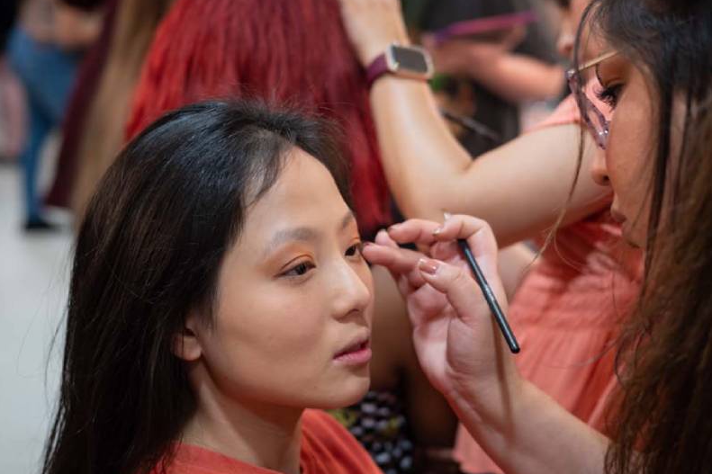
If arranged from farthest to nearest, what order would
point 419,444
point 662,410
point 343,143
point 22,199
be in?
point 22,199
point 419,444
point 343,143
point 662,410

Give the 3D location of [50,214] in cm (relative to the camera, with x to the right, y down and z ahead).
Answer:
(-143, -11, 490)

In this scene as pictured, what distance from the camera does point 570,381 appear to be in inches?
49.3

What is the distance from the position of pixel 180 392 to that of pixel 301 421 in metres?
0.20

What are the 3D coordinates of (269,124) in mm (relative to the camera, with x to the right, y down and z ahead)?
(-87, -113, 1054)

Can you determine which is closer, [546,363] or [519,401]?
[519,401]

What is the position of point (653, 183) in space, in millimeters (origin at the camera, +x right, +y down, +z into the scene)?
(247, -44, 885)

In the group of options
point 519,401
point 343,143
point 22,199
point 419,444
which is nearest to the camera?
point 519,401

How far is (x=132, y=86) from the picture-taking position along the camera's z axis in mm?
2155

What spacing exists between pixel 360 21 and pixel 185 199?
567 millimetres

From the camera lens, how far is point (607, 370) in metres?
1.23

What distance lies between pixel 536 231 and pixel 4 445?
1898mm

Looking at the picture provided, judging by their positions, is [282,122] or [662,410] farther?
[282,122]

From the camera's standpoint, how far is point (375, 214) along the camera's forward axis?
143 cm

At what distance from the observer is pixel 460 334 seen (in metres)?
1.04

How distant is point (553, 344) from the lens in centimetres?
128

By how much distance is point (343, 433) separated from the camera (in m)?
1.20

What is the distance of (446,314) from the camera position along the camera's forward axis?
1.13m

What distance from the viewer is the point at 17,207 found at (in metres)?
5.08

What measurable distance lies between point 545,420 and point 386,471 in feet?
1.38

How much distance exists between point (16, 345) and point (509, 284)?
7.35ft

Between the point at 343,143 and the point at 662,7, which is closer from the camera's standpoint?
the point at 662,7

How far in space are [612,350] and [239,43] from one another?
2.13ft
